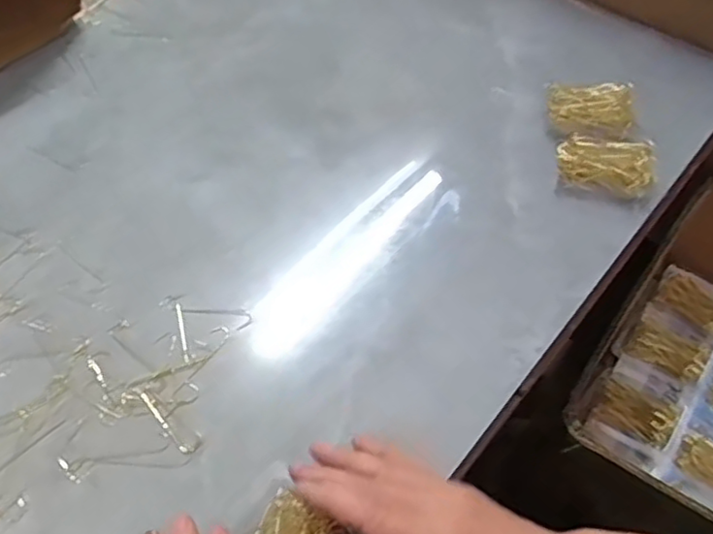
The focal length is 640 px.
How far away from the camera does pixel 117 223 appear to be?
0.506 metres

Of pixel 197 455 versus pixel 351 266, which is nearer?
pixel 197 455

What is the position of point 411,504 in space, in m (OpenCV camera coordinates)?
(0.028, 0.123, 0.327)

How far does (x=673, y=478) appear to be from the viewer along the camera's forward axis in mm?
579

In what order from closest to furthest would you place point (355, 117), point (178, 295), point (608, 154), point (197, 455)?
point (197, 455), point (178, 295), point (608, 154), point (355, 117)

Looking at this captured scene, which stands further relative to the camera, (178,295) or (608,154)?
(608,154)

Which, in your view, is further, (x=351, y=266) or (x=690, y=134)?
(x=690, y=134)

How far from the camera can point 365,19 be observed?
666mm

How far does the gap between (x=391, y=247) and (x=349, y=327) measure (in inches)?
2.98

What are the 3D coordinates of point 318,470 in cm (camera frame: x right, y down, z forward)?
(-2.1, 11.5, 35.6)

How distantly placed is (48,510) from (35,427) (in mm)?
57

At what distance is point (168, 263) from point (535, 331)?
27.6 cm

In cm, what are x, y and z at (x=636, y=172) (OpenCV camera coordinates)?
(22.1, -7.5, 51.3)

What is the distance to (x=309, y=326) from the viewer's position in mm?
456

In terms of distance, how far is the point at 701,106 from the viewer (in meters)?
0.591

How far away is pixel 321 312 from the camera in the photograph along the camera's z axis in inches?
18.22

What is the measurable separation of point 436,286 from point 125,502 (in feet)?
0.834

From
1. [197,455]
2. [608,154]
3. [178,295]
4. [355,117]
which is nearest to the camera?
[197,455]

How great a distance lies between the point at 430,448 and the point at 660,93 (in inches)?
16.61

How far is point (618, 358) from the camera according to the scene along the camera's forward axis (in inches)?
25.54

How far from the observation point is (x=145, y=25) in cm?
66.1

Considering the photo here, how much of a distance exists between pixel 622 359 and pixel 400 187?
31.0 cm

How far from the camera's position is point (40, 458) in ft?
1.287
